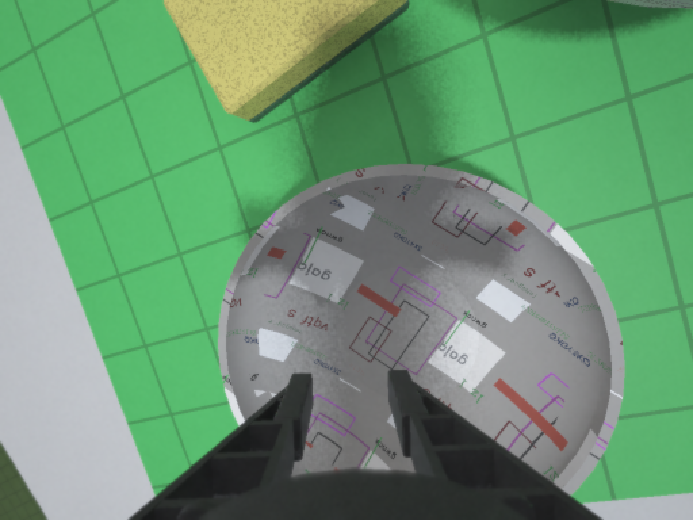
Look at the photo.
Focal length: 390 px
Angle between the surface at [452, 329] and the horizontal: 0°
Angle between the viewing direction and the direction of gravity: 16°
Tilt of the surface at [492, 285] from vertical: 60°
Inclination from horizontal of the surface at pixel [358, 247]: 30°
